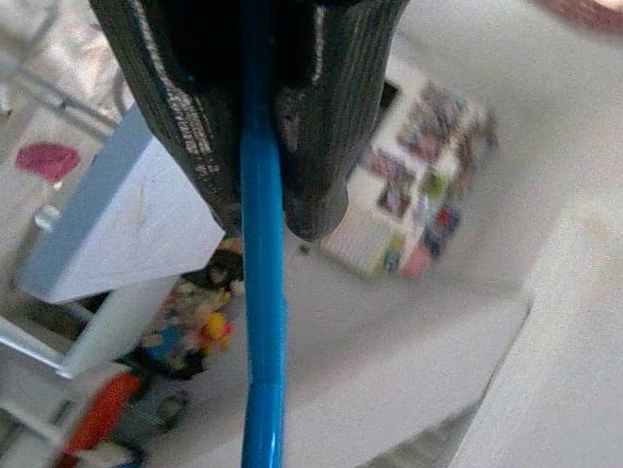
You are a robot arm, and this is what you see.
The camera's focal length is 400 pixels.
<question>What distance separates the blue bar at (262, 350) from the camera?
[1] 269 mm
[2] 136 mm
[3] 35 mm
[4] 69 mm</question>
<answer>4</answer>
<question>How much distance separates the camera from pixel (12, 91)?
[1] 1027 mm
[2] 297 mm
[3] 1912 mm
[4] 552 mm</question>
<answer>1</answer>
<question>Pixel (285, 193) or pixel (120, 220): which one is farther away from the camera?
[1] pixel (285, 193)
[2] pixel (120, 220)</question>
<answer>2</answer>
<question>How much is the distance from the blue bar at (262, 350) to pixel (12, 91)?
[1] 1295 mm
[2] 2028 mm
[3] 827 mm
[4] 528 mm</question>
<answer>1</answer>
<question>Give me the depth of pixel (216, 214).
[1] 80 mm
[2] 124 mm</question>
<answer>1</answer>
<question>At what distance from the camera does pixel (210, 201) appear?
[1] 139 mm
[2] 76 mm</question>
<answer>2</answer>
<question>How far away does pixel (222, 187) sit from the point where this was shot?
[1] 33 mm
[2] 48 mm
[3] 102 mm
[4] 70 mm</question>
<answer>4</answer>
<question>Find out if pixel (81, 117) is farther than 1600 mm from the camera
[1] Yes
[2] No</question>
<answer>2</answer>
